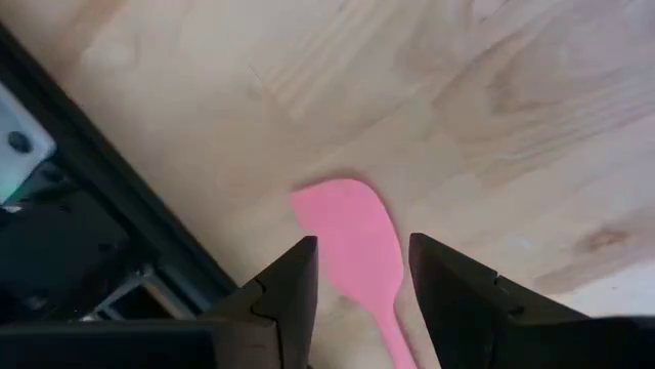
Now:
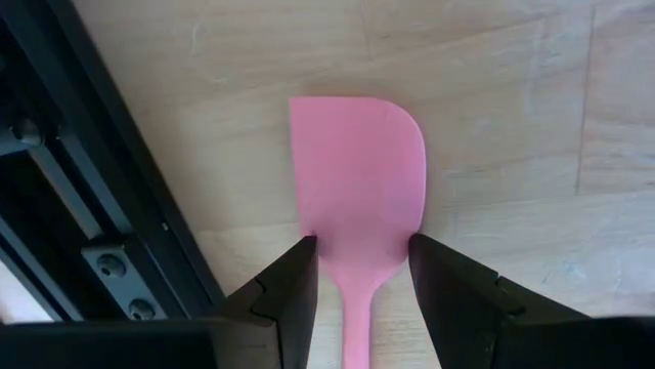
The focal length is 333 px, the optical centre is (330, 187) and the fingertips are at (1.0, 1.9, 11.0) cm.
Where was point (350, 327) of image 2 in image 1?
[390, 344]
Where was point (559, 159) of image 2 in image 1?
[460, 175]
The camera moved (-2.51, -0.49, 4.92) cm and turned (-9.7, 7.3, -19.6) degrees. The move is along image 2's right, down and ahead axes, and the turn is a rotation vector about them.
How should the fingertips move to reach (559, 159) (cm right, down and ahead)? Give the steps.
Same point in image 1: (460, 175)
Lens distortion: small
Corrected for the turn = (460, 175) rotated by (9.7, -7.3, 19.6) degrees = (421, 157)
Disparity in x = 421 - 559 = -138 px
Pixels from centre = 421 - 330 = 91 px
Depth = (focal length · move right - pixels from centre · move ahead) / disparity = (333 · (-2.51) - 91 · 4.92) / (-138) = (-835.83 - 447.72) / (-138) = -1283.55 / (-138) = 9.3 cm
Right of the camera = (x - centre x) · depth / focal length = (559 - 330) · 9.3 / 333 = 6.4 cm
Down from the camera = (y - centre y) · depth / focal length = (159 - 187) · 9.3 / 333 = -0.8 cm
Offset = (right, down, depth) - fingertips = (6.4, -0.8, 9.3) - (1.0, 1.9, 11.0) = (5.4, -2.7, -1.7) cm
Between the fingers? no
